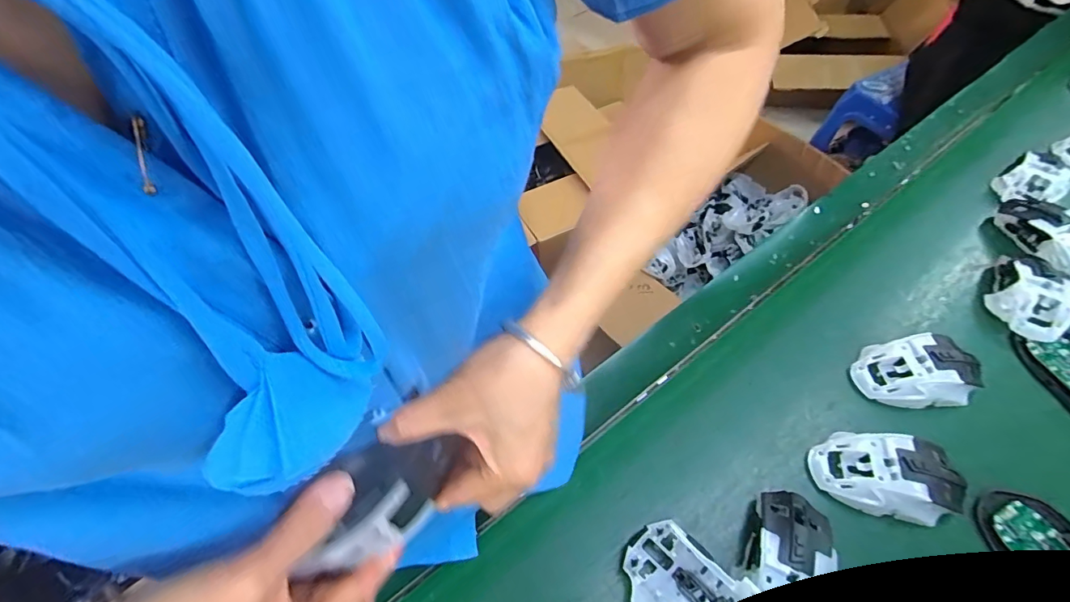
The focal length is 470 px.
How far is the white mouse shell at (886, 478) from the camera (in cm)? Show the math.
Endpoints: (806, 458), (966, 491)
Physical size ~ 13.8 cm
Size in pixels = sqrt((966 - 806)**2 + (491 - 458)**2) = 163 px
Distance from the camera = focal length * physical size / size in pixels = 470 * 13.8 / 163 = 39.8 cm
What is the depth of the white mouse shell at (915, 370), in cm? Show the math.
Endpoints: (848, 372), (981, 366)
Physical size ~ 12.7 cm
Size in pixels = sqrt((981 - 848)**2 + (372 - 366)**2) = 133 px
Distance from the camera = focal length * physical size / size in pixels = 470 * 12.7 / 133 = 44.9 cm
